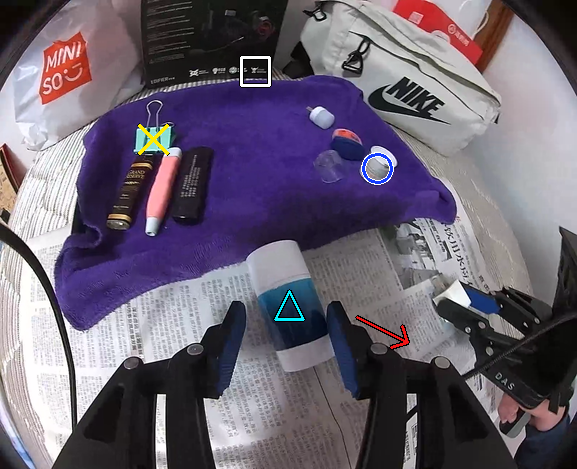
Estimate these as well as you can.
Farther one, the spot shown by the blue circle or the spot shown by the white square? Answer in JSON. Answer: {"answer": "spot shown by the white square"}
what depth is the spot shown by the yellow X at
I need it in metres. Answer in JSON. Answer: {"answer_m": 0.171}
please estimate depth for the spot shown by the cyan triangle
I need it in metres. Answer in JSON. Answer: {"answer_m": 0.117}
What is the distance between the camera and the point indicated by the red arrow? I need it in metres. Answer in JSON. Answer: {"answer_m": 0.152}
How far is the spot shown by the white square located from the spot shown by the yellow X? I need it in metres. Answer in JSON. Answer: {"answer_m": 0.226}
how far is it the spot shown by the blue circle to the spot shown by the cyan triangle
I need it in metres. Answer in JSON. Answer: {"answer_m": 0.159}
